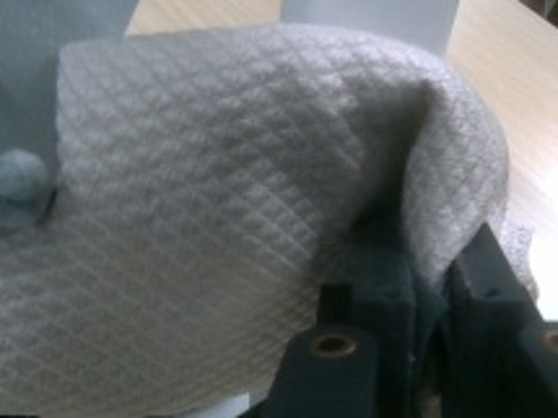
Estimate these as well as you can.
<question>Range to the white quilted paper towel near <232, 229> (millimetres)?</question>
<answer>81 millimetres</answer>
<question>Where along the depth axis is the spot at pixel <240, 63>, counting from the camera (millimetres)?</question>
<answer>76 millimetres</answer>
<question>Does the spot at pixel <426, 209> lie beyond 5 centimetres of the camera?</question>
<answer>yes</answer>
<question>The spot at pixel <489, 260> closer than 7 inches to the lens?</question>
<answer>yes</answer>
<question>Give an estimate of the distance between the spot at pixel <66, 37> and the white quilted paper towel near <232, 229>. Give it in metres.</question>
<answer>0.04 metres</answer>
